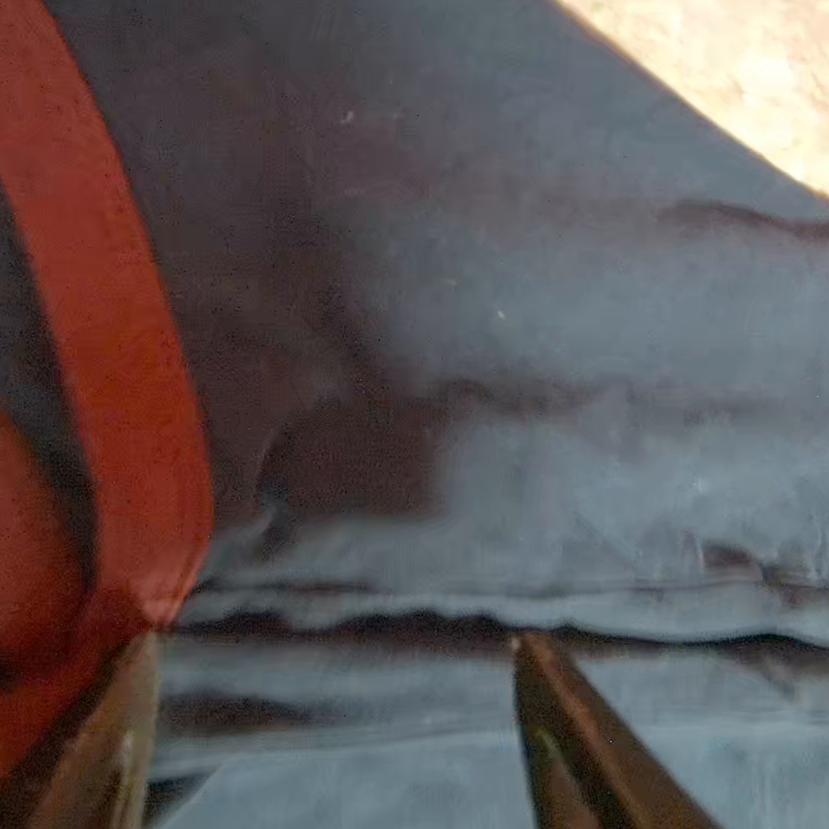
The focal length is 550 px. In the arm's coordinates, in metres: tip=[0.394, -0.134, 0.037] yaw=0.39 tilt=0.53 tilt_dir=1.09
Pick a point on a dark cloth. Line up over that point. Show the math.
Dark cloth: pixel (584, 389)
Where the gripper would land: (282, 590)
Gap right in the picture ~ 0.078 m
Gap up in the picture ~ 0.034 m
Picture right, in the arm's axes = (cos(yaw), sin(yaw)) = (cos(0.39), sin(0.39)) = (0.925, 0.380)
Picture up, in the arm's axes = (-sin(yaw), cos(yaw)) = (-0.380, 0.925)
Move = gap right * picture right + gap up * picture up = 0.078 * (0.925, 0.380) + 0.034 * (-0.380, 0.925) = (0.059, 0.061) m
New position = tip + move = (0.394, -0.134) + (0.059, 0.061) = (0.453, -0.073) m
Length of the move = sqrt(0.059**2 + 0.061**2) = 0.085 m
Lined up before moving (within 0.02 m)? 0.085 >= 0.02, so no
